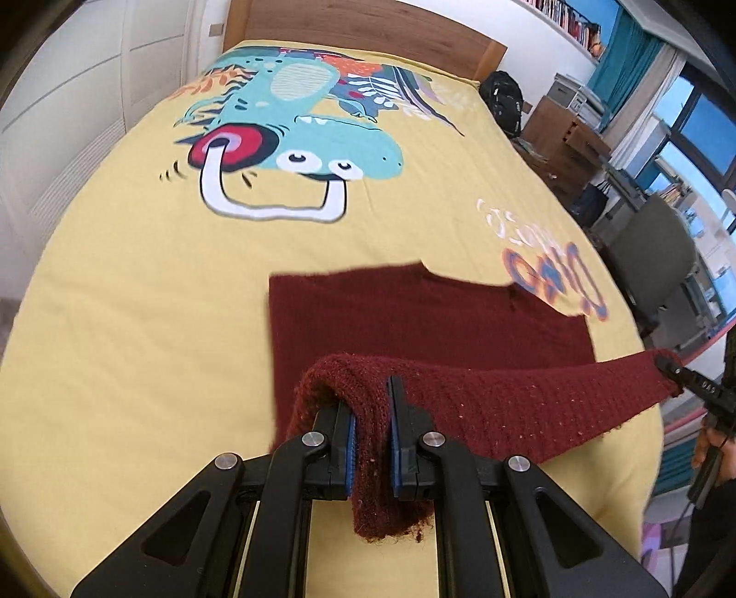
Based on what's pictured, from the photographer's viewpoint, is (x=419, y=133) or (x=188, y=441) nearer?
(x=188, y=441)

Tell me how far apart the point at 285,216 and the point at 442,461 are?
0.385 meters

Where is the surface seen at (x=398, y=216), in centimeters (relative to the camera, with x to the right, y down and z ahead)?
(4.4, -15.4, 44.4)

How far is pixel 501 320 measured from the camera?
374mm

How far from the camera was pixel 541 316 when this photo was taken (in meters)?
0.404

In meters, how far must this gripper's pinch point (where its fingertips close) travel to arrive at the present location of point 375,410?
0.038

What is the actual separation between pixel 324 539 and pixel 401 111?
42.28 inches

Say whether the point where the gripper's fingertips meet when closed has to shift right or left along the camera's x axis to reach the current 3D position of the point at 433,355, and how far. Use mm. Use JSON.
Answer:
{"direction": "right", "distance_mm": 72}

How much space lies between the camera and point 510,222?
22.04 inches

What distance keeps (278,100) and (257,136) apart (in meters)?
0.279

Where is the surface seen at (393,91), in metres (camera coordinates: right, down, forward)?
(0.092, -0.887, 0.893)

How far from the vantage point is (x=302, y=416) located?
0.114 meters

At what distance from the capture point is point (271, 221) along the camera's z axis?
36.8cm

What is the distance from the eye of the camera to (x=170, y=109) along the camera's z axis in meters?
0.511

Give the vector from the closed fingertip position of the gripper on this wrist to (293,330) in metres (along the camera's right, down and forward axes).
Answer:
(-0.079, -0.015, 0.154)

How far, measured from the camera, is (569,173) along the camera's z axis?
1421 millimetres

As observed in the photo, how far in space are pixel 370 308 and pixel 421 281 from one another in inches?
3.32

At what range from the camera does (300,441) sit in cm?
7.4

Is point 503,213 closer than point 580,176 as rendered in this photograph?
Yes

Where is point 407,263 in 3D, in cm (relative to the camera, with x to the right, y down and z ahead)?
(4.8, -6.2, 36.1)

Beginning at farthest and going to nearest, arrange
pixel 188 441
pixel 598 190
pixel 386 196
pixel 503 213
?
pixel 598 190, pixel 503 213, pixel 386 196, pixel 188 441

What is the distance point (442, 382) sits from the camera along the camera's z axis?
13.3cm

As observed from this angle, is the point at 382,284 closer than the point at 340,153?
Yes

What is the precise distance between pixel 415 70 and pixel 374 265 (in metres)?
1.305

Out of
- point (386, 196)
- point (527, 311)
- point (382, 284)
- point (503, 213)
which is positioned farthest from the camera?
point (503, 213)

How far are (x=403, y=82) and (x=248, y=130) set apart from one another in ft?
2.822

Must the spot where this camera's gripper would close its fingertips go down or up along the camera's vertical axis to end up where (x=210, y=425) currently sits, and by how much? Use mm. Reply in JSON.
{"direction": "down", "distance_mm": 74}
